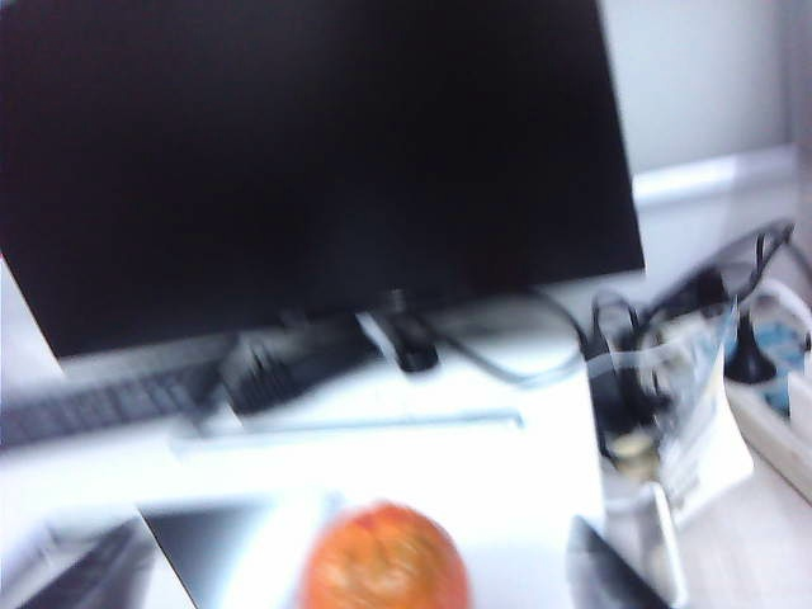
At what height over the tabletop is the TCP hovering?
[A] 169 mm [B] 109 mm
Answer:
A
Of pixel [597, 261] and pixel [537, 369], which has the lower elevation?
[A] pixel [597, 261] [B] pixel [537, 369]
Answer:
B
